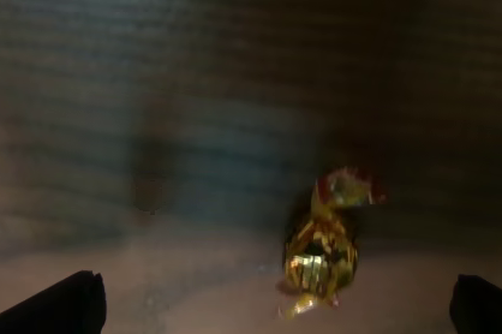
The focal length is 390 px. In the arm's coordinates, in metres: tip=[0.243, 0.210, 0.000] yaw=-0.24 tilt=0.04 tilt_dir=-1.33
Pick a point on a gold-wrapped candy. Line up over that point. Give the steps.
Gold-wrapped candy: at (320, 250)
Going straight down, the gripper lands at: (283, 268)
Gap right in the picture ≈ 0.009 m
Gap up in the picture ≈ 0.006 m
Picture right, in the arm's axes = (cos(yaw), sin(yaw)) = (cos(-0.24), sin(-0.24)) = (0.971, -0.238)
Picture up, in the arm's axes = (-sin(yaw), cos(yaw)) = (0.238, 0.971)
Move = gap right × picture right + gap up × picture up = 0.009 × (0.971, -0.238) + 0.006 × (0.238, 0.971) = (0.010, 0.004) m
Target = tip + move = (0.243, 0.210) + (0.010, 0.004) = (0.253, 0.214) m
Length of the move = √(0.010² + 0.004²) = 0.011 m
Lined up before the move (within 0.02 m)? 0.011 < 0.02, so yes
